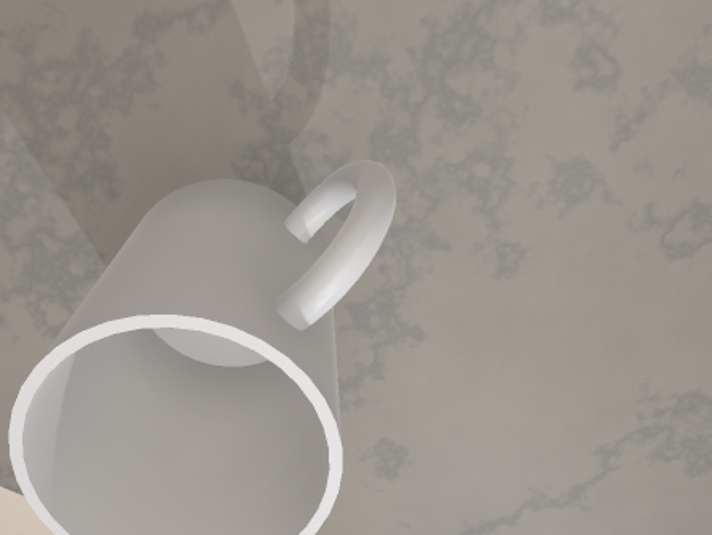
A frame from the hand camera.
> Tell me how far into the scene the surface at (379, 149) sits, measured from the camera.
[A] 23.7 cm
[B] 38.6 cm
A
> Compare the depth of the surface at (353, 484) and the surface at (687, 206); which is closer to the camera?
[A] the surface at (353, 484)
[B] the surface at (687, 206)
B
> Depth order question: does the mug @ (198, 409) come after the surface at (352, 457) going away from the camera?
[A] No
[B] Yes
A
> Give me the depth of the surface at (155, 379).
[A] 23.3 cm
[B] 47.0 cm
A
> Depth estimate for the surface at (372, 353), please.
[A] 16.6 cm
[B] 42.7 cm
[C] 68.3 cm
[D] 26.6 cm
D
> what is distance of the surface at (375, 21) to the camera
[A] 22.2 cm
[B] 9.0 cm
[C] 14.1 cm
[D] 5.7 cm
A
